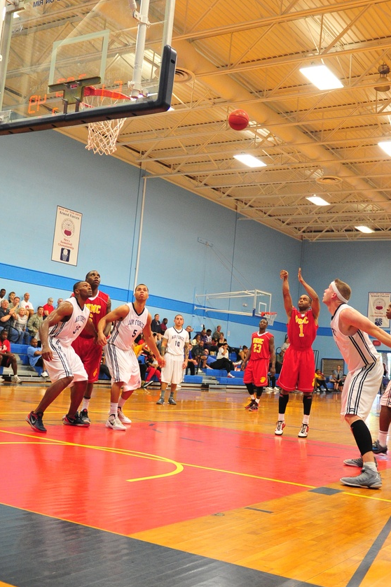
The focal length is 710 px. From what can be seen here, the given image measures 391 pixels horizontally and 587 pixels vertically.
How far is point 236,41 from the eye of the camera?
1687 centimetres

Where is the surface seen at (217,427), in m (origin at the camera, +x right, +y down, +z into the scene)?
(0.33, 1.96, 10.41)

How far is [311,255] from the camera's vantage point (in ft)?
116

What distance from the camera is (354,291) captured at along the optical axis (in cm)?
3390

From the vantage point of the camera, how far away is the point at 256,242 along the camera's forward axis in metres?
31.8

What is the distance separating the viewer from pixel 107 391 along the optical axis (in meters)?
18.1

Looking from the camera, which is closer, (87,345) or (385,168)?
(87,345)

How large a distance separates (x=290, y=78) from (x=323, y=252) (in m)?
17.3

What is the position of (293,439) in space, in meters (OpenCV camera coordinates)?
(1.30, 1.95, 9.43)

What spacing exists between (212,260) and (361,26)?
1430cm

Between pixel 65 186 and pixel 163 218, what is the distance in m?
5.22

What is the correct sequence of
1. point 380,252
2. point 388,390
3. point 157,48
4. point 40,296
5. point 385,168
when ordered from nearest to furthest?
point 157,48
point 388,390
point 40,296
point 385,168
point 380,252

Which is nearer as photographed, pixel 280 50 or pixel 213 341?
pixel 280 50

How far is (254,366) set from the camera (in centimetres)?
1576

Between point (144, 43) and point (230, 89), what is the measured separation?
12714 millimetres

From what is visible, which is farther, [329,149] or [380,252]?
[380,252]

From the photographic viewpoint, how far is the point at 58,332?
7.90 meters

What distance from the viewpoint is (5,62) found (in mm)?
7189

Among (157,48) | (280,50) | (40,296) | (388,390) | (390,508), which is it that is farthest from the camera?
(40,296)

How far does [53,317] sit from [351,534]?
14.9ft

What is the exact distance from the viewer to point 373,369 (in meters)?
6.31

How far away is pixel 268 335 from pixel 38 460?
8778 mm

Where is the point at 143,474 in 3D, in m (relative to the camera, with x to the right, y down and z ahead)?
(-0.41, 1.42, 5.62)
